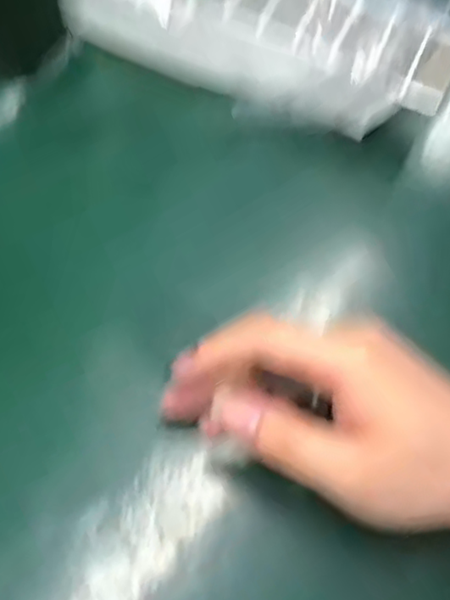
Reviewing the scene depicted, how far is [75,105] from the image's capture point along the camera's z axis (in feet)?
1.37

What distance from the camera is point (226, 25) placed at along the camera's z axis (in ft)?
1.25

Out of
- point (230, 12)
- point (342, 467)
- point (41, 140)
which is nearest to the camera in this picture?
point (342, 467)

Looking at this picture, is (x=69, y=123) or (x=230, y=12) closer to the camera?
(x=230, y=12)

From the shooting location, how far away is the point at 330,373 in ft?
0.87

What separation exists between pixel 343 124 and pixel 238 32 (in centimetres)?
8.1

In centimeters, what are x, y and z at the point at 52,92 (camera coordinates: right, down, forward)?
(-10.5, -12.7, 41.1)

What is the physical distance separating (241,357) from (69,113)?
8.92 inches

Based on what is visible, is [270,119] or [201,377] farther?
[270,119]

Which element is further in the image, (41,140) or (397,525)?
(41,140)

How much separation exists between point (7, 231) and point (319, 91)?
0.21m

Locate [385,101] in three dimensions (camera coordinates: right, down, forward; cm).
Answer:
(9.1, -11.2, 38.2)

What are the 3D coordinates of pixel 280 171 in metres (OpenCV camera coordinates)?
(0.036, -0.084, 0.442)

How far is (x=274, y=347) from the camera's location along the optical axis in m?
0.27

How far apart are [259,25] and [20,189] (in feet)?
0.57

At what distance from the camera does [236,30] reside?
0.38 meters

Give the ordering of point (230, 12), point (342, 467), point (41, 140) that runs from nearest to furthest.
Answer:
point (342, 467) → point (230, 12) → point (41, 140)

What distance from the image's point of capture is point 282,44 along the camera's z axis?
377 millimetres

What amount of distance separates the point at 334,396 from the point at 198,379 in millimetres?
55

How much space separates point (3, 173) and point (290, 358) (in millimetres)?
240

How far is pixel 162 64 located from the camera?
40.7 cm

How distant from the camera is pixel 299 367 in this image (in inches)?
10.45

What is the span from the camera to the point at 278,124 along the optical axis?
0.40 meters
